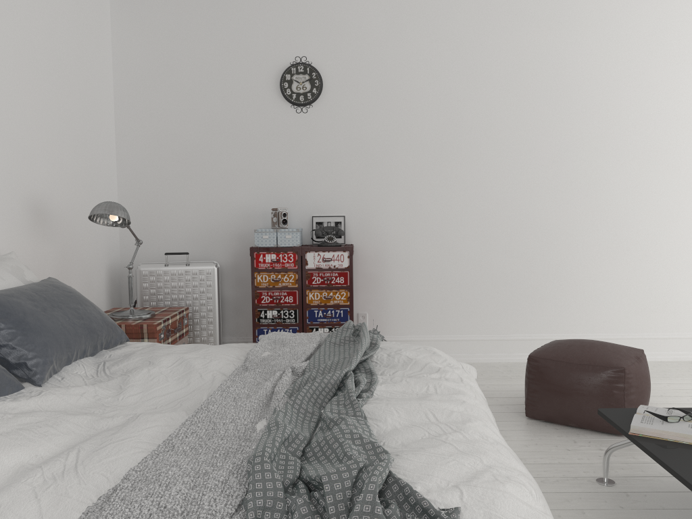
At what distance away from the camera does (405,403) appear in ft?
6.40

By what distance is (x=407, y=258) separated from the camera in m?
4.64

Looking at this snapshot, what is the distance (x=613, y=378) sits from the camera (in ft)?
10.1

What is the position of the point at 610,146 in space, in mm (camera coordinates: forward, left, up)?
(4554, -2010, 855)

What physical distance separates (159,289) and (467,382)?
2.71m

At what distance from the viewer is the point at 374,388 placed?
7.05 ft

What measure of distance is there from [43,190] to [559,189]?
3.58 metres

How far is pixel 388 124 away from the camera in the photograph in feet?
15.0

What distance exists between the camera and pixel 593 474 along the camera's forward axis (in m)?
2.65

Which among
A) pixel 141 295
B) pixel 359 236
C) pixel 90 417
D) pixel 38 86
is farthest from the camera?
pixel 359 236

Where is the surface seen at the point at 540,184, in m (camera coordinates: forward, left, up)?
(4.58, -1.49, 0.57)

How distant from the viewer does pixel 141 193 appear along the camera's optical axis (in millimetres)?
4645

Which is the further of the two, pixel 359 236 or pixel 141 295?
pixel 359 236

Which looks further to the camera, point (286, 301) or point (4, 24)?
point (286, 301)

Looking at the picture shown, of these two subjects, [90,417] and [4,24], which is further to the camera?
[4,24]

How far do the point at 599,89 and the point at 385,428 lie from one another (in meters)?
3.71

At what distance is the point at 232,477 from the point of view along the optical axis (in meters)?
1.31

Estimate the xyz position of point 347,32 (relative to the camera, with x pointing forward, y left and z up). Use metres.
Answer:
(4.53, -0.01, 1.72)

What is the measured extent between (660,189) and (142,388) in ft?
13.3

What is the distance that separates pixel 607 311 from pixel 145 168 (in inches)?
147

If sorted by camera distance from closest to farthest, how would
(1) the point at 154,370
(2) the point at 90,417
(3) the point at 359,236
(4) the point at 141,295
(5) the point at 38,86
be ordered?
1. (2) the point at 90,417
2. (1) the point at 154,370
3. (5) the point at 38,86
4. (4) the point at 141,295
5. (3) the point at 359,236

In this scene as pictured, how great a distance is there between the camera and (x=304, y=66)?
14.8 ft

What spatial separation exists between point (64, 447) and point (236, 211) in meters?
3.11
